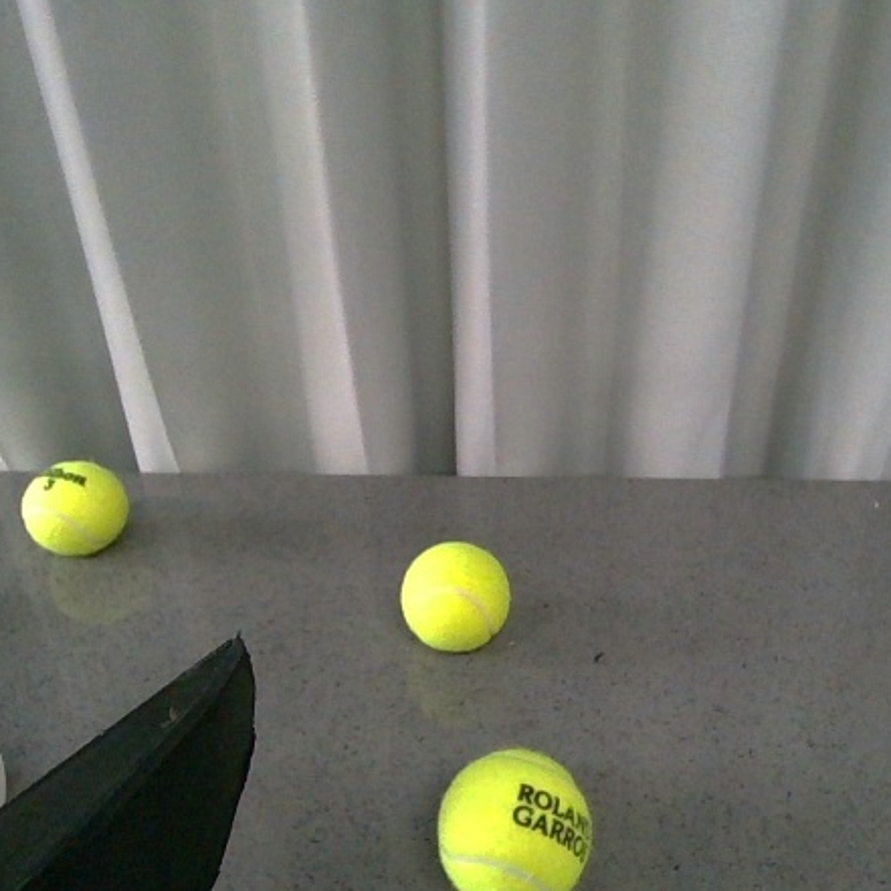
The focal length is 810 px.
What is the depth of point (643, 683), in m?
0.487
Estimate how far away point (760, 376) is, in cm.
69.0
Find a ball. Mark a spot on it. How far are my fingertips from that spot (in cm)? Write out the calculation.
Where the fingertips would meet: at (573, 667), depth ≈ 10.0 cm
Ball: at (516, 829), depth ≈ 33.2 cm
Forward = object depth - fingertip depth = 33.2 - 10.0 = 23.2 cm
Right of the fingertips ≈ -0.5 cm
Down from the fingertips ≈ 11.9 cm
Distance = sqrt(forward^2 + right^2 + down^2) = sqrt(23.2^2 + (-0.5)^2 + 11.9^2) = 26.1 cm
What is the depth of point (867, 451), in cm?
70.0
